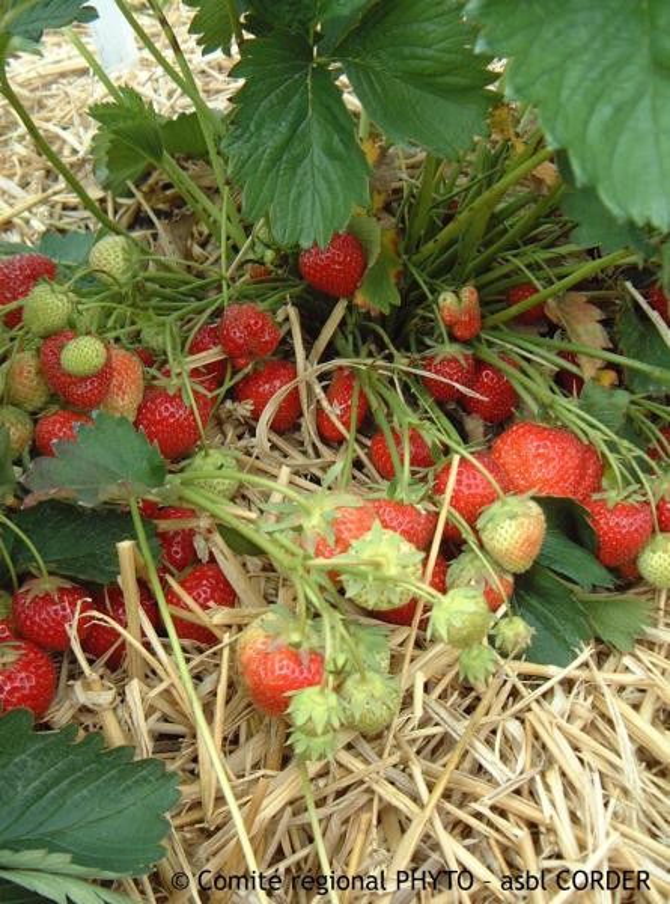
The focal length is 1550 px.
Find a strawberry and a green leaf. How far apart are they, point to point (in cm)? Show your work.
Strawberry: at (274, 665), depth ≈ 55.3 cm
Green leaf: at (294, 143), depth ≈ 62.9 cm
Offset across the image ≈ 20.1 cm
Depth offset = 62.9 - 55.3 = 7.6 cm
Total distance = √(offset across the image² + depth offset²) = √(20.1² + 7.6²) = 21.5 cm
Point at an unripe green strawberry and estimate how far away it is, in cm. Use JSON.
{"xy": [381, 570], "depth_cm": 52.5}
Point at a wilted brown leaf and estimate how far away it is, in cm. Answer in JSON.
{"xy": [580, 327], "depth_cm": 70.5}
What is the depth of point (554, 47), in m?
0.537
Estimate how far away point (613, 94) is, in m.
0.533
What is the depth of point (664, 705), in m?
0.632
